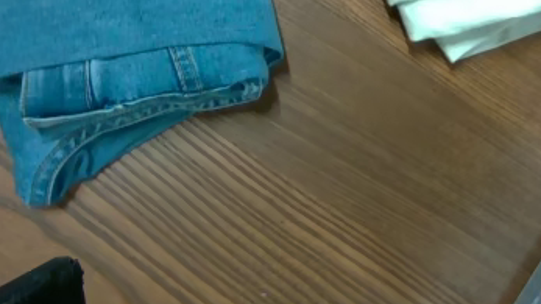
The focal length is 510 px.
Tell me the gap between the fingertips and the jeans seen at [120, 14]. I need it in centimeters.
24.8
